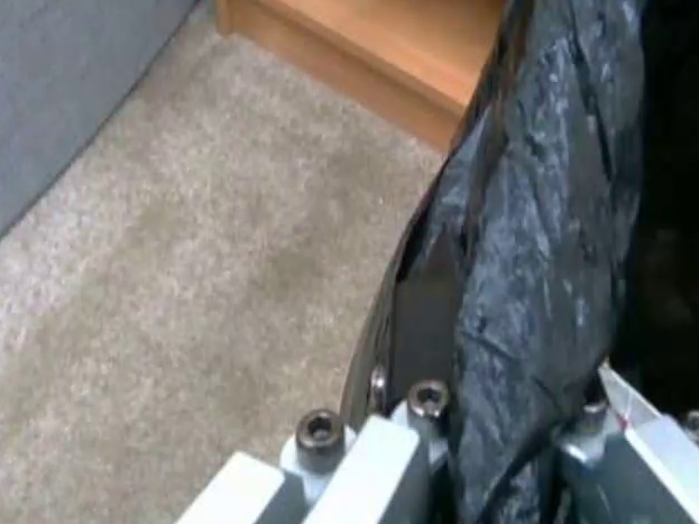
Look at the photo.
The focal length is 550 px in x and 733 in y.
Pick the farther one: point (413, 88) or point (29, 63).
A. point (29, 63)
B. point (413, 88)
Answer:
B.
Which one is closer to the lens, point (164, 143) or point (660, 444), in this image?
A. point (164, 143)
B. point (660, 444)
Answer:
B.
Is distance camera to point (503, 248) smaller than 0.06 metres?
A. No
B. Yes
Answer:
A.
